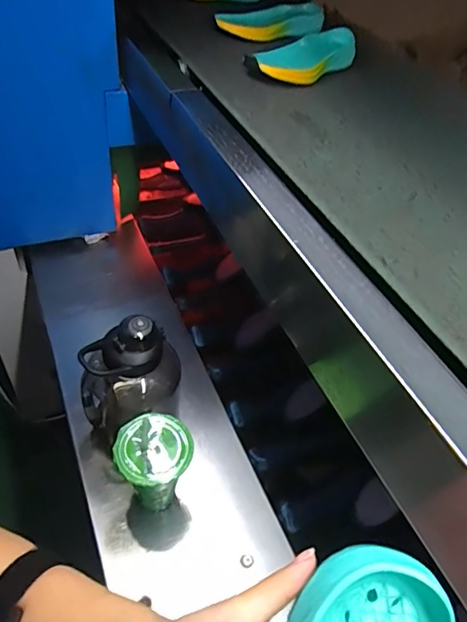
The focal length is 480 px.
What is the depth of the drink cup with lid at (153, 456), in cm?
63.6
